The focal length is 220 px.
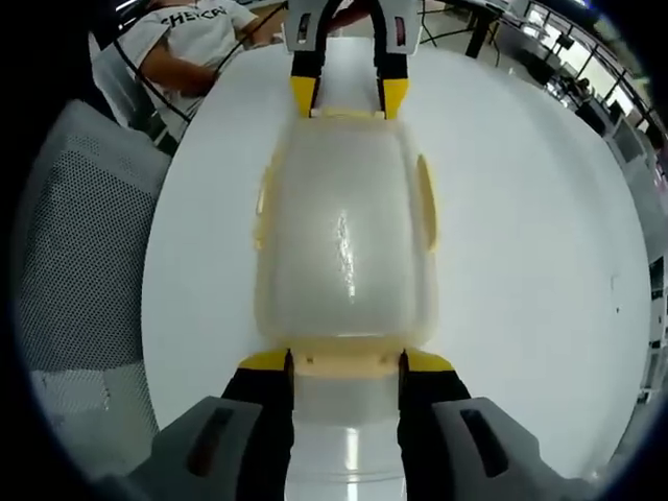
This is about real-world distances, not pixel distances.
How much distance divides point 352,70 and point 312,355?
302 millimetres

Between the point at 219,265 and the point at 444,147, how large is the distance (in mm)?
209

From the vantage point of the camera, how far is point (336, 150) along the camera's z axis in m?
0.16

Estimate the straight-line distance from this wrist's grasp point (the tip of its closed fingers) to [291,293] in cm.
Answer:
5.3

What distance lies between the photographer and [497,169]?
16.4 centimetres

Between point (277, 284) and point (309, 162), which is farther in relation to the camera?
point (309, 162)

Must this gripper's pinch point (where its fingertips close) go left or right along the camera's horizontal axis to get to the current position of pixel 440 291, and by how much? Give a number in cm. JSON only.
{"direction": "right", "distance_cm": 5.4}

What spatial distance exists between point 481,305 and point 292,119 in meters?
0.22

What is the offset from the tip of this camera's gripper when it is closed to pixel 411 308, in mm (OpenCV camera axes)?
(32, -21, 3)

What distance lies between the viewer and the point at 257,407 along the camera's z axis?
0.06 metres

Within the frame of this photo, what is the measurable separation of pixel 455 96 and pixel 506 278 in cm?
22.4

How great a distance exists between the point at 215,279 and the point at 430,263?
14.8 centimetres

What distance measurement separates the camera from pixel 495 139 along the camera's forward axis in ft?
0.58

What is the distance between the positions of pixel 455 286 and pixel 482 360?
0.198 ft

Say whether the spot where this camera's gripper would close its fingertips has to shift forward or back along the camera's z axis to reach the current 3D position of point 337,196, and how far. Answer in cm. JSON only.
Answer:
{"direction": "forward", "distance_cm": 2.4}

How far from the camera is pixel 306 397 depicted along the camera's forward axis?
0.12 metres

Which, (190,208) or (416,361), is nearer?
(416,361)

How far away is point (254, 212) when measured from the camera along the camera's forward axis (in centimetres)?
15.1

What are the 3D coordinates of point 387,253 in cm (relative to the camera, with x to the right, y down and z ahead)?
(2.9, -0.1, 14.0)

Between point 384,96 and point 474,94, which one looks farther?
point 474,94

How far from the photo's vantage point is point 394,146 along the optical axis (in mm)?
166

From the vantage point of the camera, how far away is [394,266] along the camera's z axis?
0.450 feet

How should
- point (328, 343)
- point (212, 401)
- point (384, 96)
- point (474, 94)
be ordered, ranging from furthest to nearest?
point (474, 94), point (384, 96), point (328, 343), point (212, 401)

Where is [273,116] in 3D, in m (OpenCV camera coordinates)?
(-0.067, -0.136, 0.180)

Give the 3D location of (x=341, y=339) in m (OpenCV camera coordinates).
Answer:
(0.000, 0.051, 0.124)

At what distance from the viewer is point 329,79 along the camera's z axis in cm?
19.9

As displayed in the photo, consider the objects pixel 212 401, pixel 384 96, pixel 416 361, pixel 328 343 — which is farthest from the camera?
pixel 384 96
